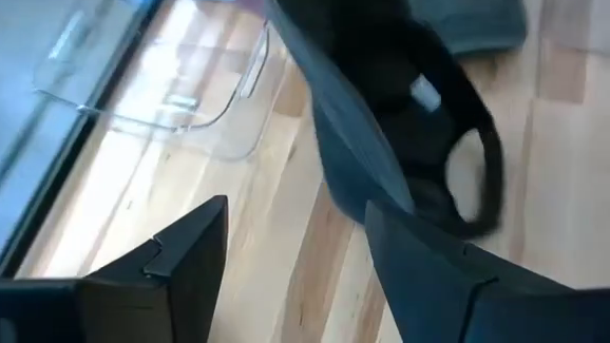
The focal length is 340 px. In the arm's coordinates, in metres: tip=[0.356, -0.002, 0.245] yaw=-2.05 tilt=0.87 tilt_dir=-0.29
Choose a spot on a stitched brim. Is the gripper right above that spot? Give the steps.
Stitched brim: at (475, 17)
Going straight down, the gripper lands at: (343, 298)
Offset right in the picture ≈ 0.161 m
Offset up in the picture ≈ 0.256 m
Picture right, in the arm's axes = (cos(yaw), sin(yaw)) = (cos(-2.05), sin(-2.05)) = (-0.461, -0.887)
Picture up, in the arm's axes = (-sin(yaw), cos(yaw)) = (0.887, -0.461)
Move = offset right * picture right + offset up * picture up = 0.161 * (-0.461, -0.887) + 0.256 * (0.887, -0.461) = (0.153, -0.261) m
New position = tip + move = (0.356, -0.002) + (0.153, -0.261) = (0.509, -0.263) m
Distance to move = sqrt(0.153^2 + (-0.261)^2) = 0.303 m
Lined up (within 0.02 m)? 0.303 >= 0.02, so no
